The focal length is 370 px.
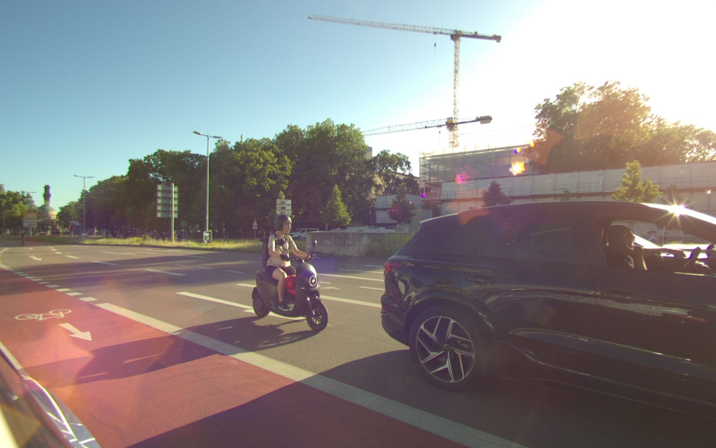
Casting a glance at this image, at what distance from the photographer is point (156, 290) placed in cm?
906

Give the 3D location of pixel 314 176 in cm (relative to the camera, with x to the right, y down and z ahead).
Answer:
(-856, -911, 7325)

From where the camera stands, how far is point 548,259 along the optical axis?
303cm

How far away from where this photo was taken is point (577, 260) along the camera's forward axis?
284cm

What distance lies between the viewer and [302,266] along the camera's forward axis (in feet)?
17.9

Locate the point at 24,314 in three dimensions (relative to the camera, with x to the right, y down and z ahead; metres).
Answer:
(-6.00, 1.57, 6.60)

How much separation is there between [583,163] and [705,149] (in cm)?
1484

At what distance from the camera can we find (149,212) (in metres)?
69.3

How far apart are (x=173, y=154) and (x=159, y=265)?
66623 millimetres

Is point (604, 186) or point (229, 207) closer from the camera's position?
point (604, 186)

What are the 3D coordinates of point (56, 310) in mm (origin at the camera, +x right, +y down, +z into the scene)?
(-5593, 1564, 6827)

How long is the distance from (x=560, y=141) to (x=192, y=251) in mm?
52805

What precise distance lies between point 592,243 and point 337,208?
38065mm

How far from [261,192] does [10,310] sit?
57.1 metres

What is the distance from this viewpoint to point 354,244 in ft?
55.3

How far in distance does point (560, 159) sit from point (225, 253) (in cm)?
4864

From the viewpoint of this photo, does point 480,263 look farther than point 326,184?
No

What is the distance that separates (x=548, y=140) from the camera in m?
53.2

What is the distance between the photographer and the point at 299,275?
5.84 metres

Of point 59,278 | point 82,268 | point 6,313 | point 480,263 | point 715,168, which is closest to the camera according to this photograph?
point 480,263

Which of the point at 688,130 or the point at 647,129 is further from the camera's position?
the point at 688,130

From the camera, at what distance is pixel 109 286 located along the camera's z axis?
9722 mm

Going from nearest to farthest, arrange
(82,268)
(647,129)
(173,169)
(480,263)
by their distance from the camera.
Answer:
(480,263) < (82,268) < (647,129) < (173,169)
